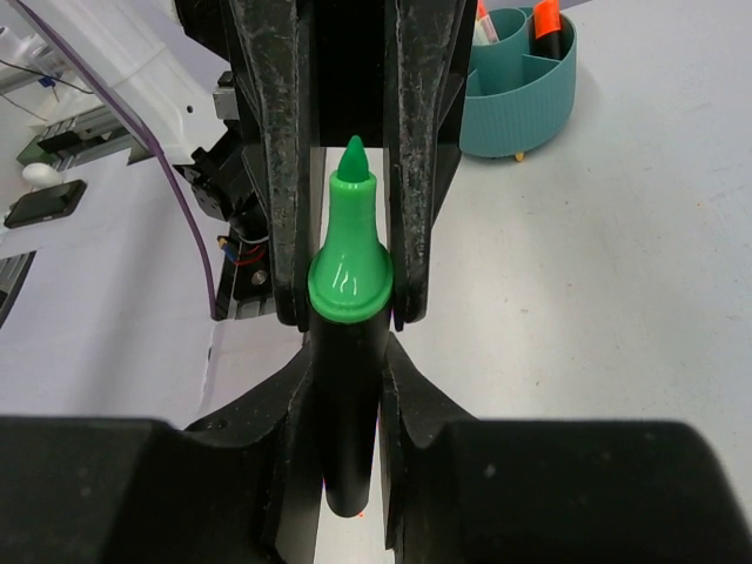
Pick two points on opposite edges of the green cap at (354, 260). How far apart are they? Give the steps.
Actual size ≈ 2.7 cm
Edge pixels: (341, 322), (374, 176)
Size in pixels = sqrt((374 - 341)^2 + (322 - 176)^2) = 150 px
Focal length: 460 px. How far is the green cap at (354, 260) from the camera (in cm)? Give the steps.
Depth = focal length * actual size / size in pixels = 460 * 2.7 / 150 = 8.3 cm
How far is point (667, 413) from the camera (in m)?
0.322
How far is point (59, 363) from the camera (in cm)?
57.5
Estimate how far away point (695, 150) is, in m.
0.431
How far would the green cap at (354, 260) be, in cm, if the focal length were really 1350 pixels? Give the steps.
Depth = focal length * actual size / size in pixels = 1350 * 2.7 / 150 = 24.3 cm
